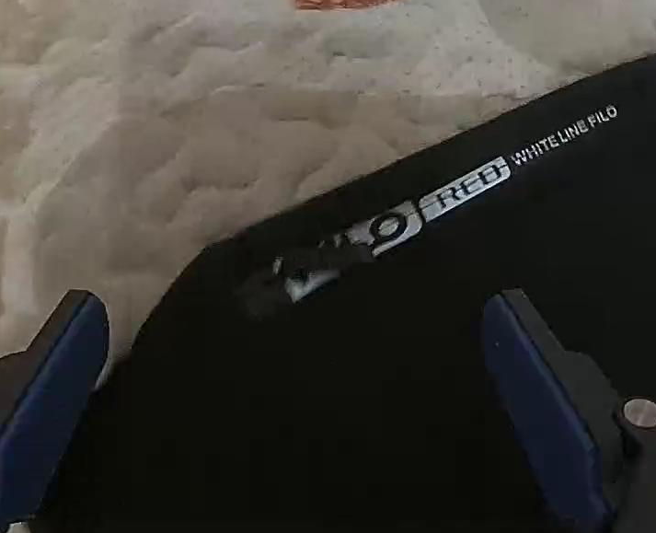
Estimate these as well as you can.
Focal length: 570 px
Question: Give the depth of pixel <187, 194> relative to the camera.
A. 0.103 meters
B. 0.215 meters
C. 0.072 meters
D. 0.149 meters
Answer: D

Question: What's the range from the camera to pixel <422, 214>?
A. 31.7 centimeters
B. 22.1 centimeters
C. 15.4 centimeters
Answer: C

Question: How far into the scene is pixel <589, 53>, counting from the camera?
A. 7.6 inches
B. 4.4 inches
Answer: A

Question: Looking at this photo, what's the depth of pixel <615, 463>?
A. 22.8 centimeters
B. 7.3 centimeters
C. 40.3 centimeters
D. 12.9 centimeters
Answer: B

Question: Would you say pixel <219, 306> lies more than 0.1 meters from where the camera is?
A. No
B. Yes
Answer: B

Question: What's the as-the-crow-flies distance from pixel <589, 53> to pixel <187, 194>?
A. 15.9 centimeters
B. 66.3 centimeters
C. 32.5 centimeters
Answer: A

